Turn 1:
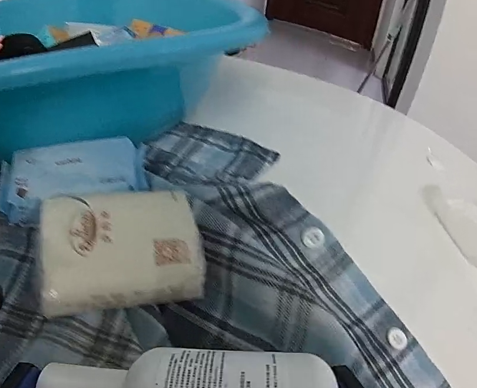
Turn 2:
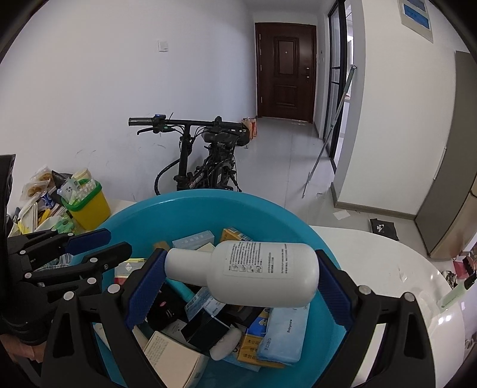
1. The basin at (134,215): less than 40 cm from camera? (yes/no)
Yes
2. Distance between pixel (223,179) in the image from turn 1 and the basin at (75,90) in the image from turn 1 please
11.0 cm or so.
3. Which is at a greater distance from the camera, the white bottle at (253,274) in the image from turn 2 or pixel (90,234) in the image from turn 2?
That would be pixel (90,234) in the image from turn 2.
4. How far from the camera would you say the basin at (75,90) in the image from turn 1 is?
Its depth is about 17.5 cm.
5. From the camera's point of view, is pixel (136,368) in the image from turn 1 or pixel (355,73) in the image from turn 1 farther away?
That would be pixel (355,73) in the image from turn 1.
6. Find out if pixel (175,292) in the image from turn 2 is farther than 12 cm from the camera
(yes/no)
Yes
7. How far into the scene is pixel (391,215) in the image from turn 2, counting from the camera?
I'd estimate 128.3 cm.
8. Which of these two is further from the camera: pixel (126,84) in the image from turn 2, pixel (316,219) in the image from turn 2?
Pixel (316,219) in the image from turn 2.
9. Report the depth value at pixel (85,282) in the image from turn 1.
Around 13.9 cm.
